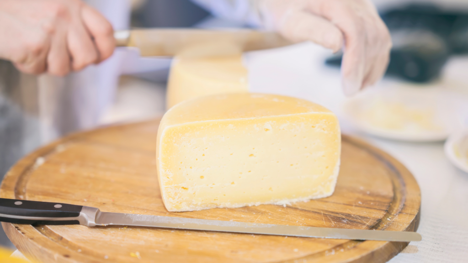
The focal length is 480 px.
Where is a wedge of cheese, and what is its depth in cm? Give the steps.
Location: (246, 152)
Edge pixels: (157, 157), (340, 145)
Apparent span = √((340 − 157)² + (157 − 145)²) = 183 px
True span ≈ 16.4 cm
Distance = focal length × true span ÷ apparent span = 480 × 16.4 ÷ 183 = 43.0 cm
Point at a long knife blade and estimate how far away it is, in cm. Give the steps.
Location: (252, 228)
Edge pixels: (98, 217), (418, 238)
Apparent span = √((418 − 98)² + (238 − 217)²) = 321 px
True span ≈ 26.1 cm
Distance = focal length × true span ÷ apparent span = 480 × 26.1 ÷ 321 = 39.0 cm
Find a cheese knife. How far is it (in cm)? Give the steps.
Location: (198, 40)
Edge pixels: (116, 40), (290, 42)
Apparent span = √((290 − 116)² + (42 − 40)²) = 174 px
True span ≈ 20.0 cm
Distance = focal length × true span ÷ apparent span = 480 × 20.0 ÷ 174 = 55.2 cm
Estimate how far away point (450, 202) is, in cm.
45.5
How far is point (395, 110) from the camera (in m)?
0.628
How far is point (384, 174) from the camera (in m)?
0.478
